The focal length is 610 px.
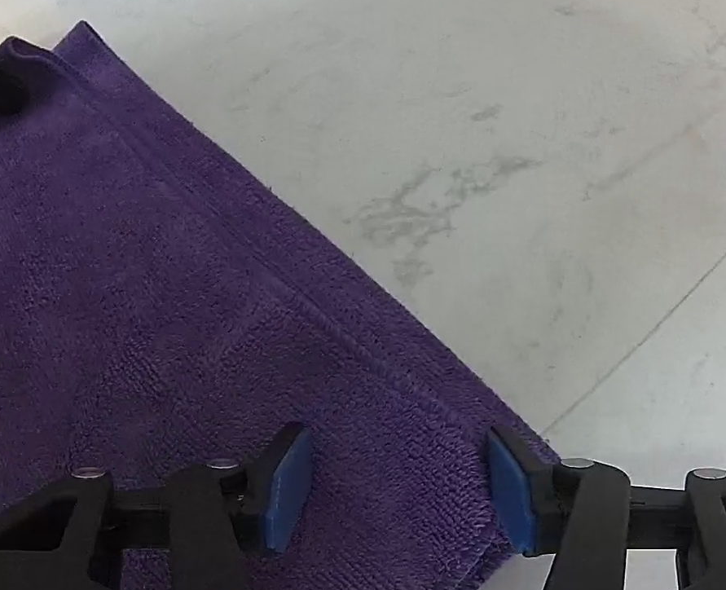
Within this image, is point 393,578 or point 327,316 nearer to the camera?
point 393,578

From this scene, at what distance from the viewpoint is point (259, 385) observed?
0.184 meters

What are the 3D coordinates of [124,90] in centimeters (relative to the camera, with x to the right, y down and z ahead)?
(-11.6, -9.9, 26.8)

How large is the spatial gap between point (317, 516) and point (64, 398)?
0.319 feet

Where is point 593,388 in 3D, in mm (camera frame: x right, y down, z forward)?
(71, 29, 178)

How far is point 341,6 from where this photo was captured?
29.2 centimetres

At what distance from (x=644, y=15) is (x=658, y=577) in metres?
0.267

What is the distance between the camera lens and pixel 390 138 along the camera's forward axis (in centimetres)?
23.9

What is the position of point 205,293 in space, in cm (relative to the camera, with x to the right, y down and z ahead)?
(-5.3, 0.0, 20.3)

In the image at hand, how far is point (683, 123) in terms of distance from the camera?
22.9cm

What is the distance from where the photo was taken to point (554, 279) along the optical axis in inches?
7.85

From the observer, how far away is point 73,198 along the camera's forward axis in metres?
0.234

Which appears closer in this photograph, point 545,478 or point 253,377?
point 545,478

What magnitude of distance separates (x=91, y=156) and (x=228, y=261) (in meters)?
0.095

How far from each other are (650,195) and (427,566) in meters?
0.158

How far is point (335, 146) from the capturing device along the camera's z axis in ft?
0.787

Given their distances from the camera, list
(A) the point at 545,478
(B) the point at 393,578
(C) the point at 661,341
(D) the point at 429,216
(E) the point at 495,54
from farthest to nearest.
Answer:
1. (E) the point at 495,54
2. (D) the point at 429,216
3. (C) the point at 661,341
4. (B) the point at 393,578
5. (A) the point at 545,478

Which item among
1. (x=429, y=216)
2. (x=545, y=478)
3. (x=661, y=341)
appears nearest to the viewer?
(x=545, y=478)

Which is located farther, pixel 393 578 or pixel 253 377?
pixel 253 377

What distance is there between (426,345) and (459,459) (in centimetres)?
3.9

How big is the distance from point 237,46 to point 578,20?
171 millimetres

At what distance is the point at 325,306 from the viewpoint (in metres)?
0.196

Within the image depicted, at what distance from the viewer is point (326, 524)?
0.155m
